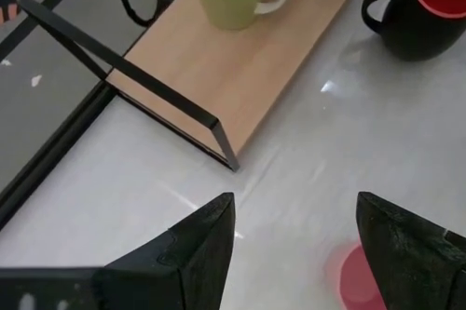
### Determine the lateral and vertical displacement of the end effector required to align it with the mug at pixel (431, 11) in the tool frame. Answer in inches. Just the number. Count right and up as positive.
[6.8, 3.8]

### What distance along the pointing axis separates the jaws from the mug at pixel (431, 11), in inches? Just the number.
11.2

